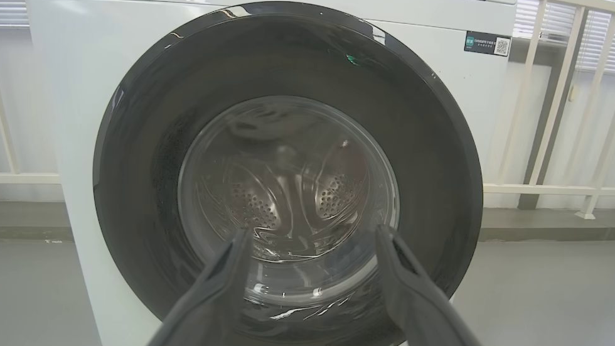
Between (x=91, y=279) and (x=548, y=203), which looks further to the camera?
(x=548, y=203)

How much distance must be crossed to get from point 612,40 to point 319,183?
1.541 meters

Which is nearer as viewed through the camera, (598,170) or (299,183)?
(299,183)

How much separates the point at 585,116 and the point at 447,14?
1368mm

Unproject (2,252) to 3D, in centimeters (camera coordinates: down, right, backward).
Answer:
(24.9, -97.3, -94.4)

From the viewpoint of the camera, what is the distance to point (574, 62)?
122.5 cm

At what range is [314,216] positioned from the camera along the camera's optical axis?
0.496 m

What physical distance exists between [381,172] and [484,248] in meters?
1.162

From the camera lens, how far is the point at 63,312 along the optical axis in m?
0.747

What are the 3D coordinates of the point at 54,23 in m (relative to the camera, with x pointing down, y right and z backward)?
(-0.176, -0.297, -0.372)

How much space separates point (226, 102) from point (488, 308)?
41.46 inches

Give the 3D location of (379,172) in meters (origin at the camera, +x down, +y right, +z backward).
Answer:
(-0.001, 0.109, -0.456)

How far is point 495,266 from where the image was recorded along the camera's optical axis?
46.90 inches

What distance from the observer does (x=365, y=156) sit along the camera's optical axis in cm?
45.5

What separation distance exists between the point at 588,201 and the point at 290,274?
1641 mm

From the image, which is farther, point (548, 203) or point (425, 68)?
point (548, 203)

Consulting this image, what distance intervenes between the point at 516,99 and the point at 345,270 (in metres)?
1.231

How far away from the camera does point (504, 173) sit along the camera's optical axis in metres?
1.350

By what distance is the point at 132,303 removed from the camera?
46.2cm

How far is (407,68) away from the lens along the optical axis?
0.364 m

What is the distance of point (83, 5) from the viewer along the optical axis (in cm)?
37.1
